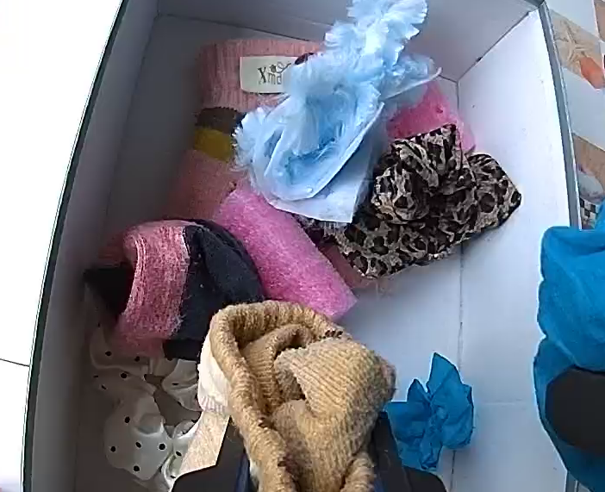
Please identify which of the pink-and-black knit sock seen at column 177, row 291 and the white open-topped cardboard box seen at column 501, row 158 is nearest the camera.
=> The pink-and-black knit sock.
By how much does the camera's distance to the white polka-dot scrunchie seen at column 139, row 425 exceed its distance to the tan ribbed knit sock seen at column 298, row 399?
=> 0.091 m.
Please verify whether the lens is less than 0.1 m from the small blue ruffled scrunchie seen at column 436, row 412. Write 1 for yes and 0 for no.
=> 0
